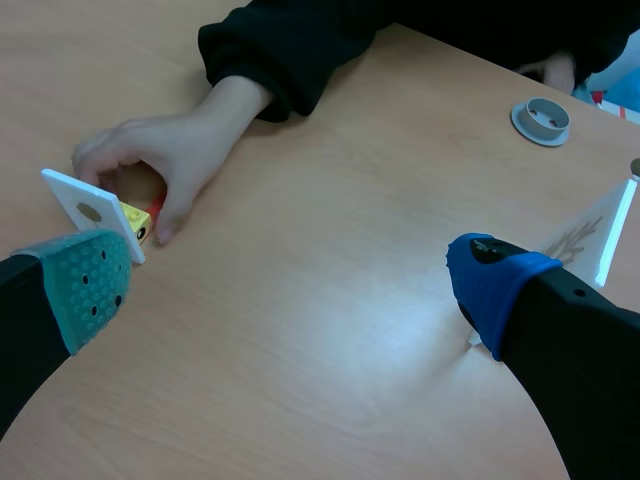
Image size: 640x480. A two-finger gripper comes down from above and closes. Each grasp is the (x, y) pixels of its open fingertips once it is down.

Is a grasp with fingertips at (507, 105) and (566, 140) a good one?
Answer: Yes

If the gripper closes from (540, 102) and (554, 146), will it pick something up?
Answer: Yes

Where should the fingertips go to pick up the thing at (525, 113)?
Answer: [[508, 102], [567, 139]]

